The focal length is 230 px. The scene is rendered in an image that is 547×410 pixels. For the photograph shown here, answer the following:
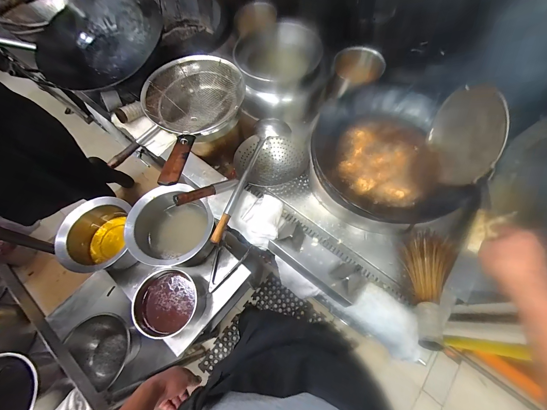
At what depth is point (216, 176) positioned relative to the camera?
74.1 centimetres

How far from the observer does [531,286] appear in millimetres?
303

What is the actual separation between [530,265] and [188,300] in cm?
80.4

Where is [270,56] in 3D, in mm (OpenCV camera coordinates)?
(-9, -543, 855)

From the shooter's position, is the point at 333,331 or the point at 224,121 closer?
the point at 224,121

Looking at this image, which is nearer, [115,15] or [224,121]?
[224,121]

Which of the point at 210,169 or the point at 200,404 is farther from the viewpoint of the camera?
the point at 210,169

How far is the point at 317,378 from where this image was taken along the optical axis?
124.0cm

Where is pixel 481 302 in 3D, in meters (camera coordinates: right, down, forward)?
(0.491, 0.232, 0.556)

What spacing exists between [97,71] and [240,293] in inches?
42.44

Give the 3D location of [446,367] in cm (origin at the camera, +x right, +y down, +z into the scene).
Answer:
(86.8, 81.9, 118.2)

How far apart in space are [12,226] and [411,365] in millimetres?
2218

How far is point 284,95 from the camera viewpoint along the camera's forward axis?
869 millimetres

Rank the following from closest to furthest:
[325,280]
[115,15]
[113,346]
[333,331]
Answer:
[325,280], [115,15], [113,346], [333,331]

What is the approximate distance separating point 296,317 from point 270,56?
4.178 feet

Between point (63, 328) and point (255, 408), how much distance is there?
4.218 feet

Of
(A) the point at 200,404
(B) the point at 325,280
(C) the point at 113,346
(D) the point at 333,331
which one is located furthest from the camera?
(D) the point at 333,331

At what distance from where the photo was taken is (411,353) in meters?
0.539

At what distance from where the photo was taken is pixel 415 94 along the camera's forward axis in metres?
0.711

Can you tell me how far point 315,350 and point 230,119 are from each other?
50.07 inches

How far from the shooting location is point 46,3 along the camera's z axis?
946 millimetres

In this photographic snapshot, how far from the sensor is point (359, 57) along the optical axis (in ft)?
2.658

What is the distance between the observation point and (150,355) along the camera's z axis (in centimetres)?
105.5
